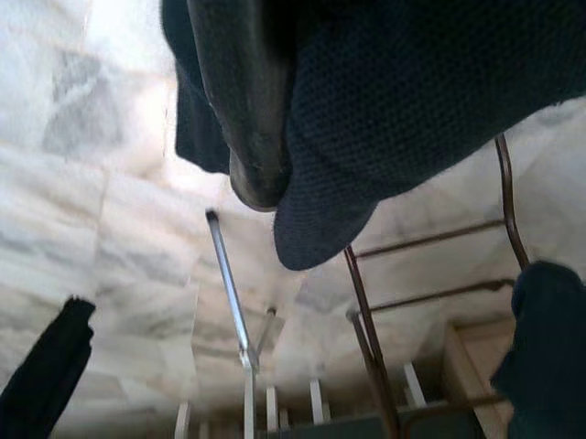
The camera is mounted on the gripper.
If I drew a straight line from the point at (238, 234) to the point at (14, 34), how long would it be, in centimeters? Around 58.0 cm, point to point.
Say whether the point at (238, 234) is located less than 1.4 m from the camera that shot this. yes
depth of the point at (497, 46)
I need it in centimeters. 7.3 cm.
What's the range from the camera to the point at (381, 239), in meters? About 0.957 m.
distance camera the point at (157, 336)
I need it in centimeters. Its depth is about 118.3 cm.
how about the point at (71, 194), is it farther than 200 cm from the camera no
